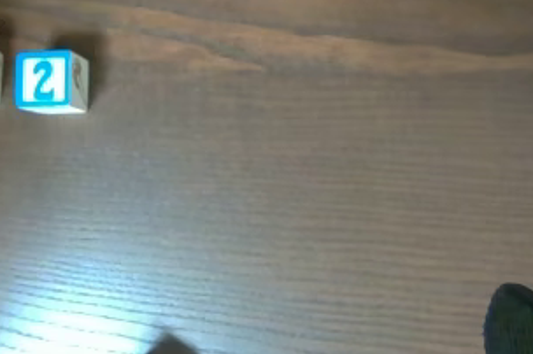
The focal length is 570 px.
Query: Before I do anything, I need to know how wide the white block near [51, 72] is.
Result: 37 mm
Query: So how far away from us is the white block near [51, 72] in this picture?
Result: 292 mm
